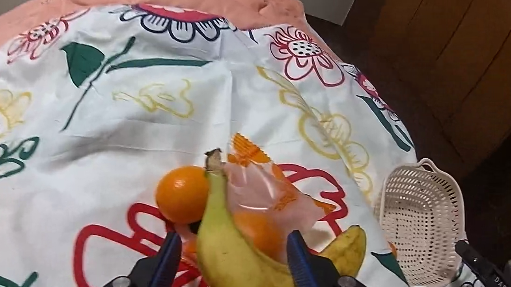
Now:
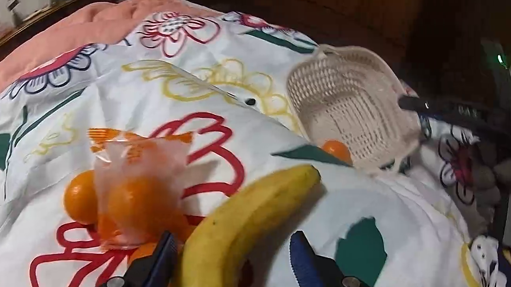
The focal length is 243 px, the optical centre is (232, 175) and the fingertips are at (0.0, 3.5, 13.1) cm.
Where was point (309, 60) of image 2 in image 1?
[411, 166]
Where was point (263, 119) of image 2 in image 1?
[368, 208]
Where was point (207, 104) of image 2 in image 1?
[334, 167]
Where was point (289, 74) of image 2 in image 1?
[393, 170]
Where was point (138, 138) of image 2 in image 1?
[286, 183]
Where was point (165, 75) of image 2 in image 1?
[301, 108]
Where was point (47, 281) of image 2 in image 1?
[98, 263]
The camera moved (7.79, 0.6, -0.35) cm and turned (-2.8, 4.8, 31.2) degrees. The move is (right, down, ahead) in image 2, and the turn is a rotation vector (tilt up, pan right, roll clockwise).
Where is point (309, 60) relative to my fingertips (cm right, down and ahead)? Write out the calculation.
In image 1: (411, 166)
Lens distortion: too large to triangulate
Depth by eye: about 28.8 cm
Right of the camera: about 10.4 cm
Down from the camera: about -15.4 cm
Offset = (right, down, depth) - fingertips = (10.4, -15.4, 28.8) - (0.0, 3.5, 13.1) = (10.4, -18.9, 15.7) cm
Between the fingers? no
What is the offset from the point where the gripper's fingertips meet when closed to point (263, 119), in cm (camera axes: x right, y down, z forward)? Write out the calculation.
In image 1: (368, 208)
Lens distortion: too large to triangulate
Depth by eye: about 20.9 cm
Right of the camera: about 2.8 cm
Down from the camera: about -4.9 cm
Offset = (right, down, depth) - fingertips = (2.8, -4.9, 20.9) - (0.0, 3.5, 13.1) = (2.8, -8.4, 7.8) cm
Between the fingers? no
